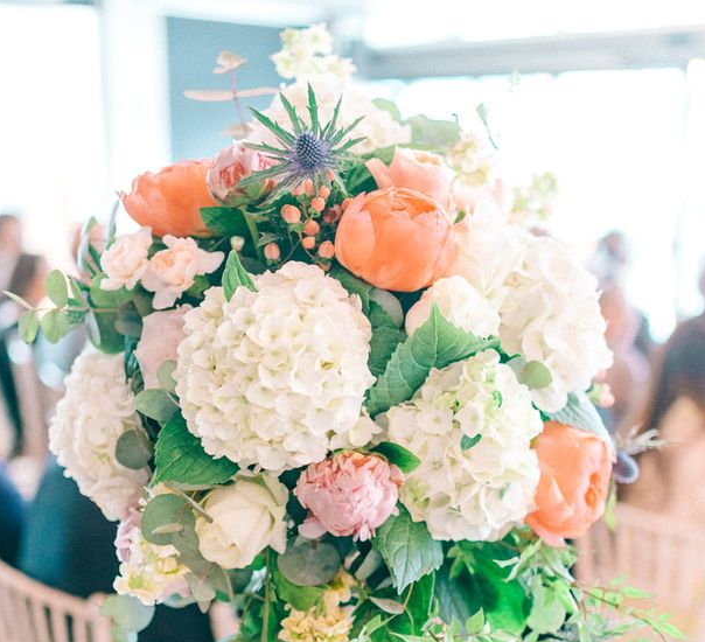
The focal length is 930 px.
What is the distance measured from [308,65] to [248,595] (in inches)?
19.1

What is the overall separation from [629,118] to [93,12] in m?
3.08

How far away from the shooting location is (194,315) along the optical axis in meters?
0.67

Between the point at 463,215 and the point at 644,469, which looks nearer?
the point at 463,215

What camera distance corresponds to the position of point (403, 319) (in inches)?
28.2

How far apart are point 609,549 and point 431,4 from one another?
4.43m

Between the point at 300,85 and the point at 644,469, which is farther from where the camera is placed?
the point at 644,469

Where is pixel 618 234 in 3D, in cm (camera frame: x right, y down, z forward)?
(116, -38, 407)

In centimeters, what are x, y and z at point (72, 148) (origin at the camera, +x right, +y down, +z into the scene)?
(-166, -102, 556)

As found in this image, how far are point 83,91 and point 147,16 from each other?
0.58 metres

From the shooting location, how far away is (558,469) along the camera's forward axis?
71cm

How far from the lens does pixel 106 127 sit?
5.55 metres

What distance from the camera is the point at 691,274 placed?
489 centimetres

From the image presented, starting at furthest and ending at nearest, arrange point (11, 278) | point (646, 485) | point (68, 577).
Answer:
1. point (11, 278)
2. point (646, 485)
3. point (68, 577)

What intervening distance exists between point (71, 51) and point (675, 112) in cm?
338

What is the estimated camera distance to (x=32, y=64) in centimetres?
532

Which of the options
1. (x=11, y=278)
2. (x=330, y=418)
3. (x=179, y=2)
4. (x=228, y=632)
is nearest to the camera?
(x=330, y=418)

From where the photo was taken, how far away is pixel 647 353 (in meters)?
3.47

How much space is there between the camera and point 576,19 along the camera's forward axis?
16.4ft

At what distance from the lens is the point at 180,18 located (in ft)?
18.7

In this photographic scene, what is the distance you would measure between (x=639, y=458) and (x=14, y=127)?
4.35m

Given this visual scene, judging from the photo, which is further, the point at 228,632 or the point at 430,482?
the point at 228,632

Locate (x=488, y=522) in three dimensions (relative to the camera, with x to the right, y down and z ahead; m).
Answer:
(0.10, 0.15, 0.68)
